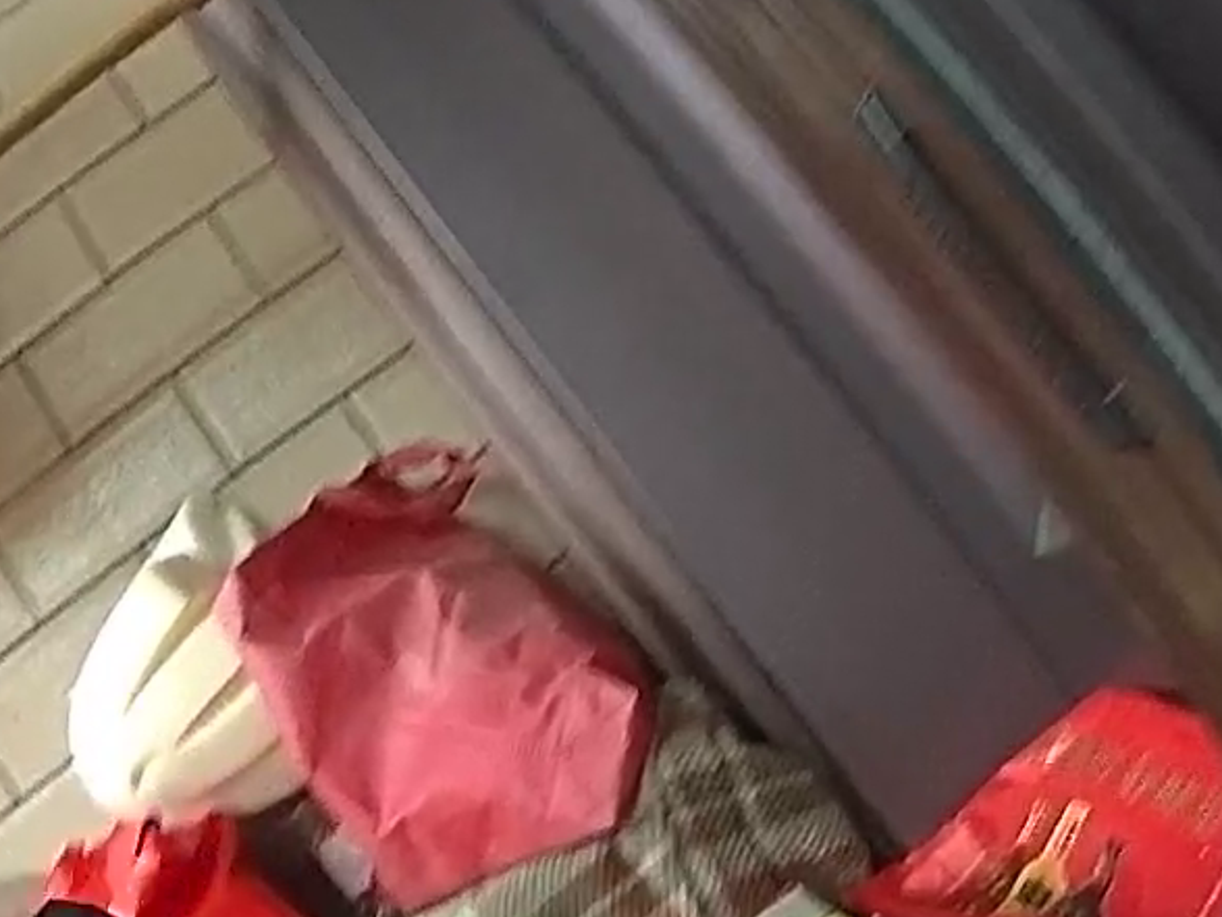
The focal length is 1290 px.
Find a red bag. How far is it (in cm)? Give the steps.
Location: (456, 710)
Edges: (307, 774), (559, 594)
Span in the image = sqrt((559 - 307)**2 + (774 - 594)**2) = 310 px
Physical span ~ 24.1 cm
Depth = focal length * physical span / span in the image = 1290 * 24.1 / 310 = 100.3 cm
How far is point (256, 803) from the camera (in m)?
1.059
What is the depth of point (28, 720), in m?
1.222
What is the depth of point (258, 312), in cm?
131.0
